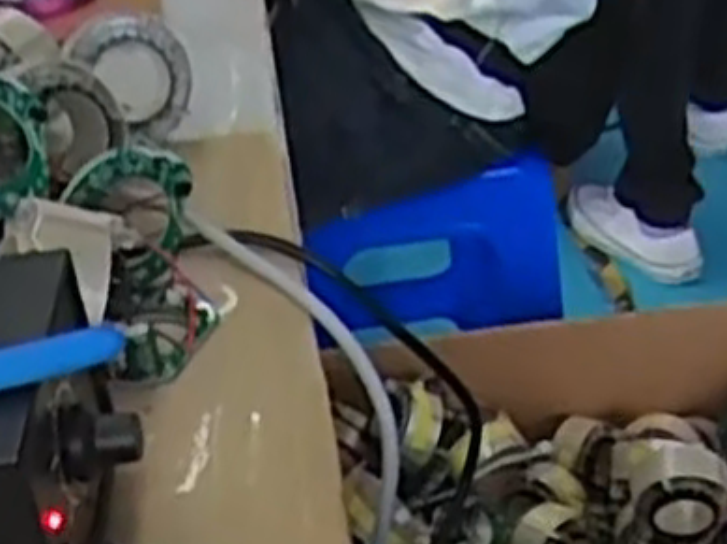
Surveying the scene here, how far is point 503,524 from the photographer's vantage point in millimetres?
980

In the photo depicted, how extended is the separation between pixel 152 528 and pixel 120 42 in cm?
31.2

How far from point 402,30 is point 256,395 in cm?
70.0

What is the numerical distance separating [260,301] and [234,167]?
0.14 m

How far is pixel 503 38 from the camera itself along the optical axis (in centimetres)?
116.4

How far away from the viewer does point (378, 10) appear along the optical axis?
1.19 metres

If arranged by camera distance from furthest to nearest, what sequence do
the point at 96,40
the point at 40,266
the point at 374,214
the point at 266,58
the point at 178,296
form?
the point at 374,214 > the point at 266,58 > the point at 96,40 > the point at 178,296 > the point at 40,266

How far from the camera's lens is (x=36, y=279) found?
42.2 cm

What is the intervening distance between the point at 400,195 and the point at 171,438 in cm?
79.8

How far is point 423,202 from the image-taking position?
1.28m

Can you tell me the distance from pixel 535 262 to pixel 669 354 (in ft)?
0.97

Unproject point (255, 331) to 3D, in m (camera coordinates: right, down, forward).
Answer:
(-0.045, 0.025, 0.553)

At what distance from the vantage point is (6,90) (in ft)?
1.75

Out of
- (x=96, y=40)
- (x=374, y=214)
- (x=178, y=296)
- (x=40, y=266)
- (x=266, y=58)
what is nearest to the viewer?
(x=40, y=266)

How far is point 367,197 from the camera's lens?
125.4cm

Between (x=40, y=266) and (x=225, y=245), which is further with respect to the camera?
(x=225, y=245)

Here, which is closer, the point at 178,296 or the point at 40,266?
the point at 40,266

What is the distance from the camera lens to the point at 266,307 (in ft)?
1.86

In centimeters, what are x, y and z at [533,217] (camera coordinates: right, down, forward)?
(17.4, -5.5, 138.8)

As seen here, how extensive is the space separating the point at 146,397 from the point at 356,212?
0.77 meters

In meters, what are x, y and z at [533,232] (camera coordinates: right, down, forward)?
(0.176, -0.040, 1.402)

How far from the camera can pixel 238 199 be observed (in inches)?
27.21
